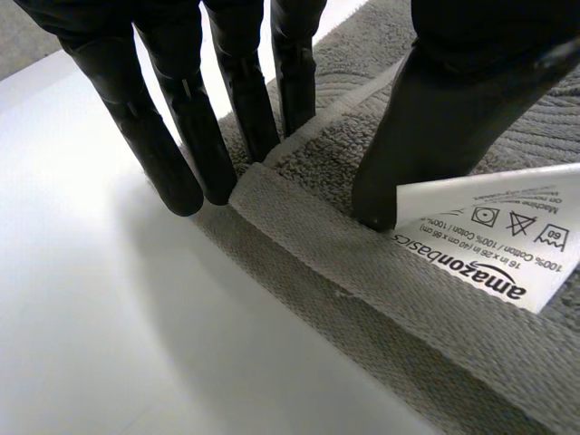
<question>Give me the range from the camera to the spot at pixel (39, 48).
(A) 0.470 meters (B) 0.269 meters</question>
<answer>(A)</answer>
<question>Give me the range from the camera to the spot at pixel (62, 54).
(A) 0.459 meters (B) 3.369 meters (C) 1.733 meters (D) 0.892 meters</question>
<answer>(A)</answer>
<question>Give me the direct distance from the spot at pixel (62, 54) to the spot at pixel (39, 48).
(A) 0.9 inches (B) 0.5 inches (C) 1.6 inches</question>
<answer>(C)</answer>
